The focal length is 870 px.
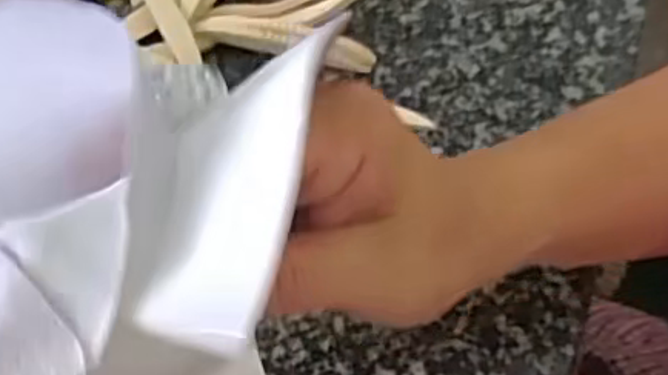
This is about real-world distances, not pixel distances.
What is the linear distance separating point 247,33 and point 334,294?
187mm

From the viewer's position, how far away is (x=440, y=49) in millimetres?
394

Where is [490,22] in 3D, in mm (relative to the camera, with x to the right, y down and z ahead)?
(69, -75, 404)

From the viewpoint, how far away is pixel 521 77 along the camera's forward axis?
0.390 metres

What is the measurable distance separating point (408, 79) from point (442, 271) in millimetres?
172

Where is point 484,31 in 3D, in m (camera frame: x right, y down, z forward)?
(0.066, -0.070, 0.402)

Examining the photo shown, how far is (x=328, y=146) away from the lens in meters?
0.202

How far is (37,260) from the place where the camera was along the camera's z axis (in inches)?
6.20

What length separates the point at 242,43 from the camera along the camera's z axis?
14.92 inches

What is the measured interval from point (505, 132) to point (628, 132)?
3.73 inches

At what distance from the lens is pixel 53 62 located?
196mm

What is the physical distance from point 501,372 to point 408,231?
125 millimetres

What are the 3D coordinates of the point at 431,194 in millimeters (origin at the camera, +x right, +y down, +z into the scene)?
(23, 2, 222)

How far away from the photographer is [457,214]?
9.03 inches

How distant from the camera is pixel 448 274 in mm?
229

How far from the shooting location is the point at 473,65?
39.2 cm
